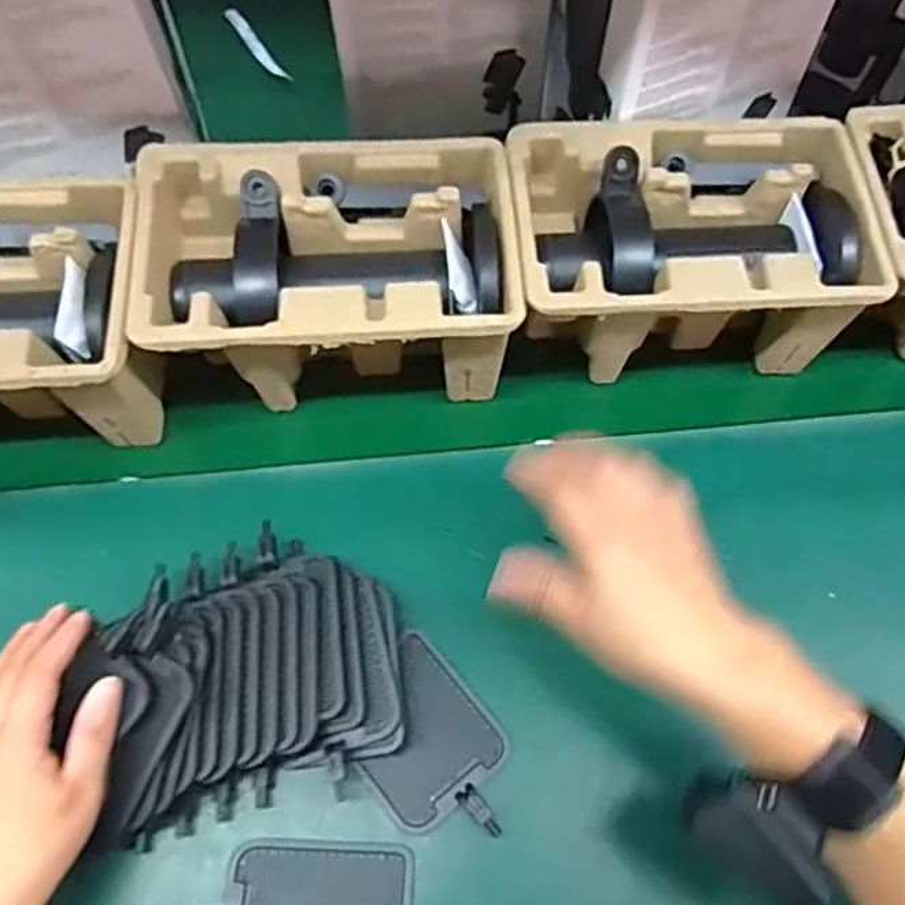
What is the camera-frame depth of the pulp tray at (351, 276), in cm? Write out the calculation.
Opposite edges: (131, 276), (523, 276)
Physical span parallel to the image plane ≈ 25.9 cm
Apparent span = 523 − 131 = 392 px
Focal length ≈ 770 px
Distance from the camera = focal length × physical span ÷ apparent span = 770 × 25.9 ÷ 392 = 50.9 cm
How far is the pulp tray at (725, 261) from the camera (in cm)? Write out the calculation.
Opposite edges: (521, 256), (890, 256)
Physical span parallel to the image plane ≈ 25.3 cm
Apparent span = 890 − 521 = 369 px
Distance from the camera = focal length × physical span ÷ apparent span = 770 × 25.3 ÷ 369 = 52.8 cm
